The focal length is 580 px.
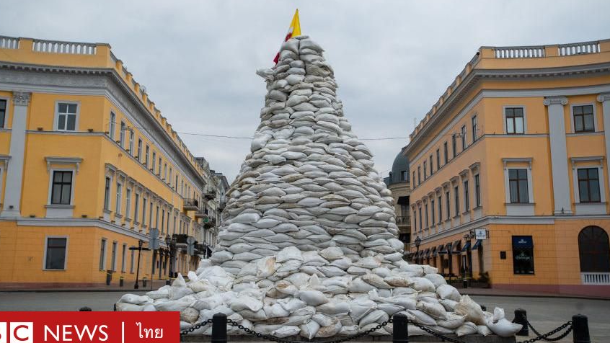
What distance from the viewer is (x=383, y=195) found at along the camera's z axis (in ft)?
34.9

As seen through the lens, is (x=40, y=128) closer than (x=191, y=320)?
No

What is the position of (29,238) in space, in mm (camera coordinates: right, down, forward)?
(-12887, 3125, 27179)

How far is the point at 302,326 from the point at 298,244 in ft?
6.67

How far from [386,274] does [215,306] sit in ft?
8.70

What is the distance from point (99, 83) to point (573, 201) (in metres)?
23.7

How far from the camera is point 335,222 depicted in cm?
960

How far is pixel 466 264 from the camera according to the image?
31607mm

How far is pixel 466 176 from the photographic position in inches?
1264

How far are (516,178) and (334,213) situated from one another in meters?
21.4

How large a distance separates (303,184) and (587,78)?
23437 mm

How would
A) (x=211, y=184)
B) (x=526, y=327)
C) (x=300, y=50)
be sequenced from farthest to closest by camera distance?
(x=211, y=184)
(x=300, y=50)
(x=526, y=327)

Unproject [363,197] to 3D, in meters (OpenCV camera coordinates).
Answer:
(0.98, 0.45, 9.87)

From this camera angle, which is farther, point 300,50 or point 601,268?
point 601,268

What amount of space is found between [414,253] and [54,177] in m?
25.3

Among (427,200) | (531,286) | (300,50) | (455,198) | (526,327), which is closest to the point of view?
(526,327)

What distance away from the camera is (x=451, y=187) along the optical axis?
35.1 metres

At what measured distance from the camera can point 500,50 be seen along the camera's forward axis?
29.4 m

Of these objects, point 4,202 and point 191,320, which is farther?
point 4,202

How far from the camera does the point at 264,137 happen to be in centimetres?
1075

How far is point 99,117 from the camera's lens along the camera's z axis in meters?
28.7

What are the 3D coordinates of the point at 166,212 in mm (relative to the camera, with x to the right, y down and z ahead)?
(-10732, 3167, 45180)

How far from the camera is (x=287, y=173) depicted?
9936 millimetres
